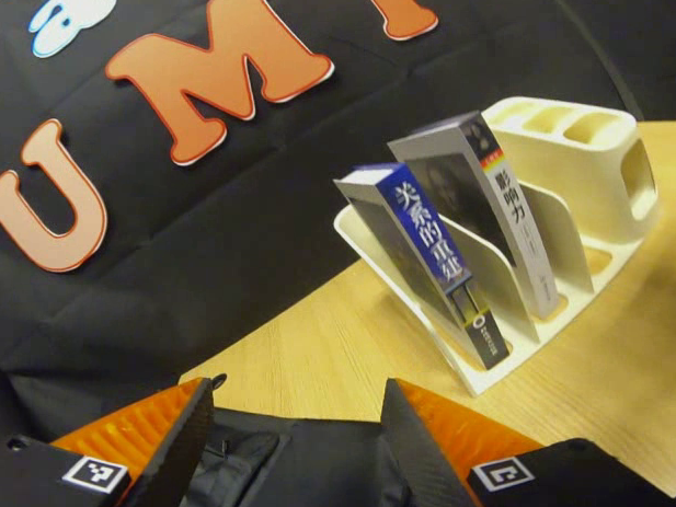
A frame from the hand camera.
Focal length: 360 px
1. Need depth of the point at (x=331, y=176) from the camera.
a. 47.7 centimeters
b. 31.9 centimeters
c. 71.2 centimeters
c. 71.2 centimeters
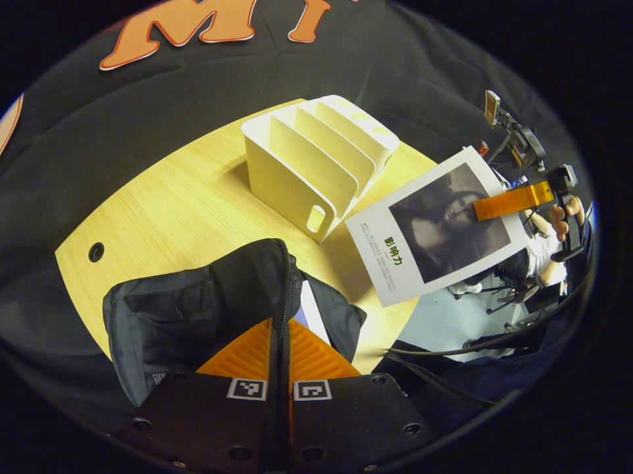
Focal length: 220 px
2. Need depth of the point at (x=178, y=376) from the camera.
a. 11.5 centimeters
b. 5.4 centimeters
b. 5.4 centimeters
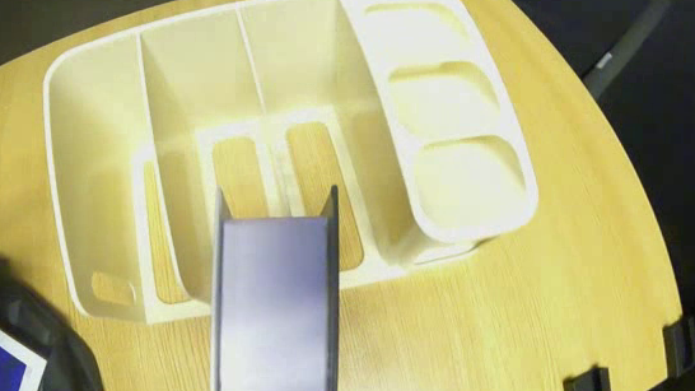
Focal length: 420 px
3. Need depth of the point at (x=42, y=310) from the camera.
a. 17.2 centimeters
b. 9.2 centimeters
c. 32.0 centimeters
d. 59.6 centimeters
c. 32.0 centimeters
